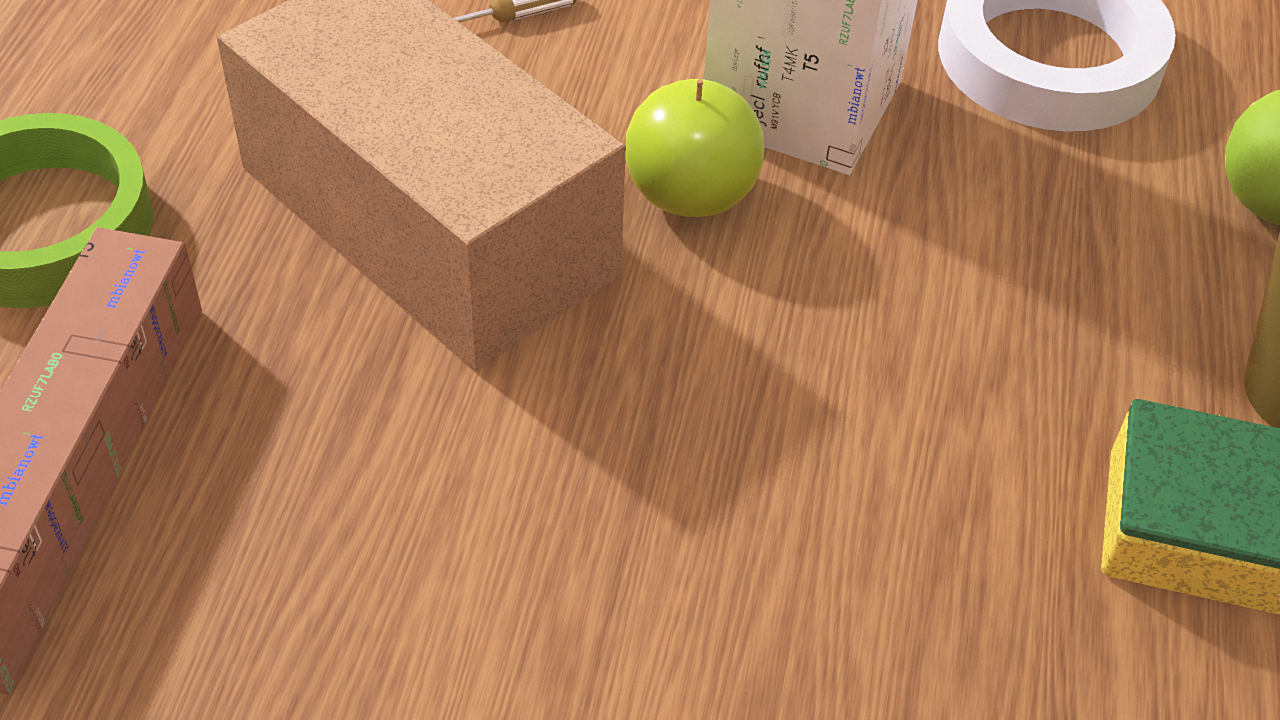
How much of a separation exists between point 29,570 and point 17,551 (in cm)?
1.3

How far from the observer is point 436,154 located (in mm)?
658

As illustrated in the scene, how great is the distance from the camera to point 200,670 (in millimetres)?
593

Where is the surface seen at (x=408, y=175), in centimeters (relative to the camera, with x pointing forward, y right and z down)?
(65.0, -9.0, -7.2)

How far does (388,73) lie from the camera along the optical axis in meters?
0.688

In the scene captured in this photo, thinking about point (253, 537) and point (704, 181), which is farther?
point (704, 181)

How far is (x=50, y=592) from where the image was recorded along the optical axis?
60.3cm

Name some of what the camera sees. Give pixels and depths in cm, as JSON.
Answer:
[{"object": "box", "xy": [429, 164], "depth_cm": 65.4}]

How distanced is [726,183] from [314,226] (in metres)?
0.182

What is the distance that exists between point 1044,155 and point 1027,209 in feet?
0.128

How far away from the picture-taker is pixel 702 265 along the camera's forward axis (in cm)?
73.0

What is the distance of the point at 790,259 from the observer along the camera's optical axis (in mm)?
734

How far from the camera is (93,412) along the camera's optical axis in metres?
0.613

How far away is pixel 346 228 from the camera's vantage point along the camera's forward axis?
706 millimetres

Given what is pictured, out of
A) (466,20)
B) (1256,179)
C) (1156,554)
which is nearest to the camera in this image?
(1156,554)

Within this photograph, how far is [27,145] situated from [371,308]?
0.179 metres

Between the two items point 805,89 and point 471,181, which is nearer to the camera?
point 471,181

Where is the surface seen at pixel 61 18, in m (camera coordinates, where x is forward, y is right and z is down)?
(0.823, -0.286, -0.169)
